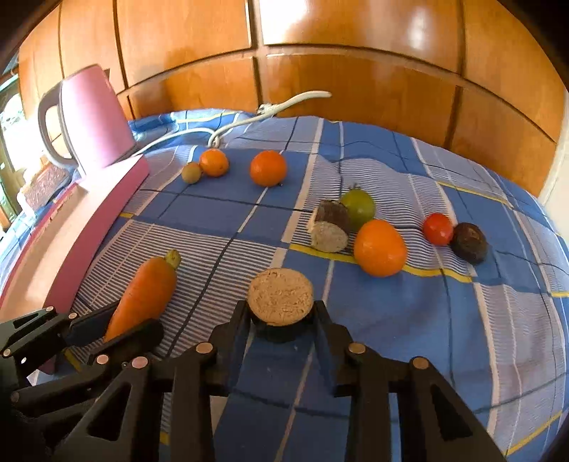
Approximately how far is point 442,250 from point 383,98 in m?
0.31

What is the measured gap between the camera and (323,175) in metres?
0.23

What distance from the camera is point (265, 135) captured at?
313 millimetres

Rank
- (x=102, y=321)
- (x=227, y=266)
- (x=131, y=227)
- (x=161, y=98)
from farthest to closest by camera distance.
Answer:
1. (x=161, y=98)
2. (x=131, y=227)
3. (x=227, y=266)
4. (x=102, y=321)

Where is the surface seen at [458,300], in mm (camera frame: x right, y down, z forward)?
(133, 39, 119)

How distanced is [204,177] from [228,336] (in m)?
0.21

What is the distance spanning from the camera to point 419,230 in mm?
169

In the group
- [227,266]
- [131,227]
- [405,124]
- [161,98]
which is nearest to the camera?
[227,266]

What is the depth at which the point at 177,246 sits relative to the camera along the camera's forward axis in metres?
0.17

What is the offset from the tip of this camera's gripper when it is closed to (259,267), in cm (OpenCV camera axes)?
(-1.6, -2.3, 2.5)

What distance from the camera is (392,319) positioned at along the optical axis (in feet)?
0.39

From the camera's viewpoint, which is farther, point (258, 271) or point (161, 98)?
point (161, 98)

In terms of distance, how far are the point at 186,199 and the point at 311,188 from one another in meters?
0.13

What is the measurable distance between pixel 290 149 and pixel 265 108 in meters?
0.16

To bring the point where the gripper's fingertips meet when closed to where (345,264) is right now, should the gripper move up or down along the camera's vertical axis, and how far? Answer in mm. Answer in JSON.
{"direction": "up", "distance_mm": 24}

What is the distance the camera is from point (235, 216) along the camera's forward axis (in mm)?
194

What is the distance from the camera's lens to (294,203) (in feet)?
0.66

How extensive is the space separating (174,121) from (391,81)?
1.513ft

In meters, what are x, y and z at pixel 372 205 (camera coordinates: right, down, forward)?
(0.074, -0.034, 0.162)

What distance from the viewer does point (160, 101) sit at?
1.263ft

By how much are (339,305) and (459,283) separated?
10.6cm

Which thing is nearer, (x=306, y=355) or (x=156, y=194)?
(x=306, y=355)

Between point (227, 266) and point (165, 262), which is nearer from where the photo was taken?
point (165, 262)

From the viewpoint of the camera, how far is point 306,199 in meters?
0.20

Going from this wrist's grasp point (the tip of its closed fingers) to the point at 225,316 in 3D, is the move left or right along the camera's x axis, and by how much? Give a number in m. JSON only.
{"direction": "left", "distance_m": 0.035}

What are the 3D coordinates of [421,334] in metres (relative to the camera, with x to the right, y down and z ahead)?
(0.089, 0.054, 0.109)

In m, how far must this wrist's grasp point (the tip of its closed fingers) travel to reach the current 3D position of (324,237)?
0.06
